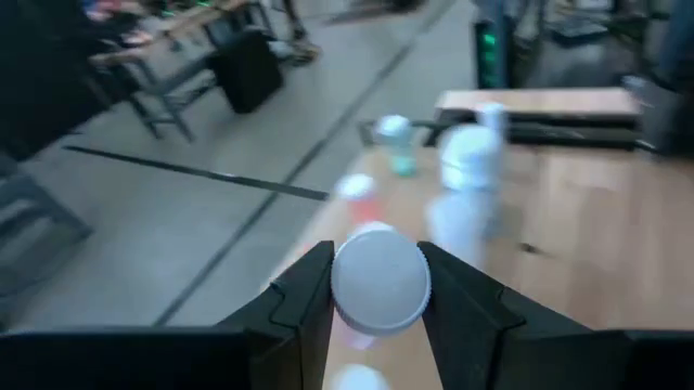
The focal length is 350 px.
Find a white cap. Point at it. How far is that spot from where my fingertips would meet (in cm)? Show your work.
Where the fingertips would meet: at (382, 259), depth ≈ 11.0 cm
White cap: at (382, 276), depth ≈ 9.2 cm
Ahead = object depth - fingertip depth = 9.2 - 11.0 = -1.8 cm
Right of the fingertips ≈ -0.2 cm
Down from the fingertips ≈ 0.1 cm
Distance = √(ahead² + right² + down²) = √((-1.8)² + (-0.2)² + 0.1²) = 1.8 cm
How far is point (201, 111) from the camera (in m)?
3.721
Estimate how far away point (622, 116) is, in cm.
53.9
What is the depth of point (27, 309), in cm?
204.9
